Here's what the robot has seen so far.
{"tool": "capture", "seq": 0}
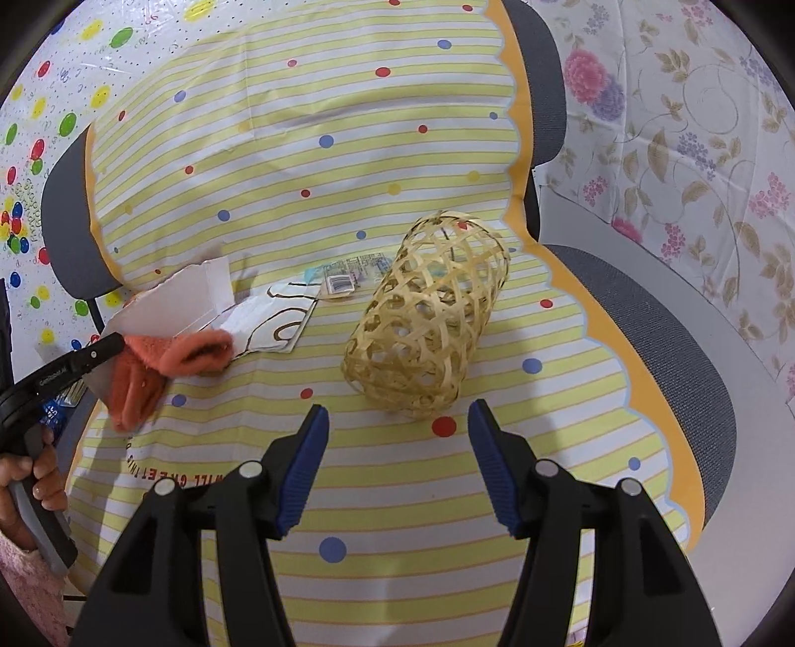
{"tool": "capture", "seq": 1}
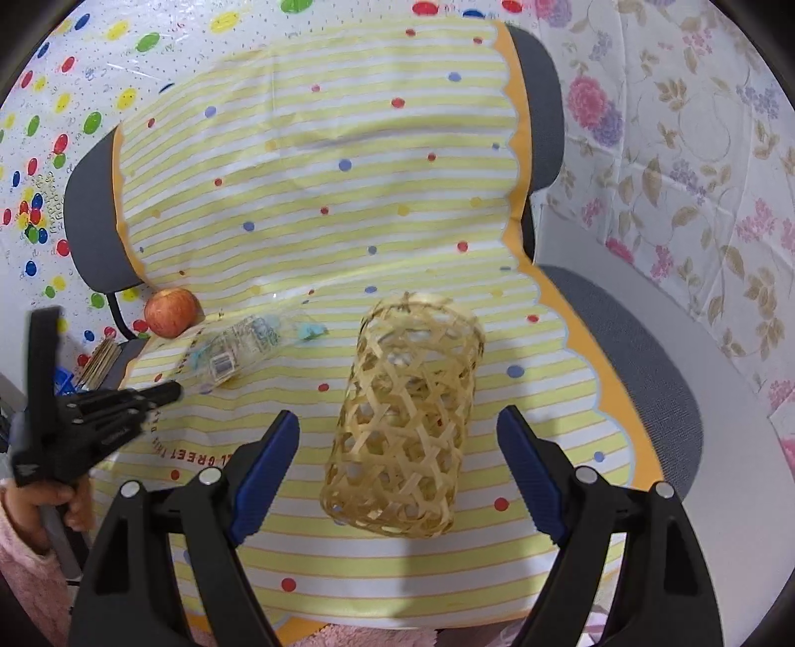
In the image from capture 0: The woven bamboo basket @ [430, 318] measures 2.7 in across.
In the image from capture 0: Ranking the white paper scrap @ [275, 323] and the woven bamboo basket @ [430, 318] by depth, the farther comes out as the white paper scrap.
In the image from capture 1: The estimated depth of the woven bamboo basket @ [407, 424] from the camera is 5.8 in.
